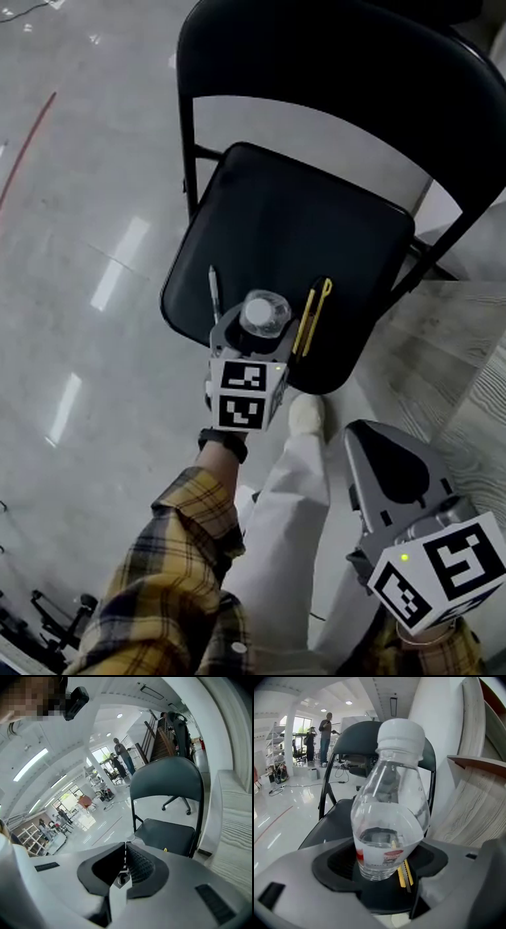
how about the surface at (327, 746), is it farther than 0.8 metres from the camera
Answer in JSON.
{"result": true}
how about the surface at (322, 803), is it farther than 0.4 metres from the camera
Answer in JSON.
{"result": false}
how about the surface at (325, 745), is it farther than 4 metres from the camera
Answer in JSON.
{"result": false}
how about the surface at (434, 806), is it farther than 0.2 metres from the camera
Answer in JSON.
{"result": true}
how about the surface at (432, 752), is it farther than 0.1 metres from the camera
Answer in JSON.
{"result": true}
how about the surface at (431, 762), is it farther than 0.16 metres from the camera
Answer in JSON.
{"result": true}
If I'm looking through this camera, how far away is the surface at (395, 837) in m? Answer in JSON.
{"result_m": 0.047}
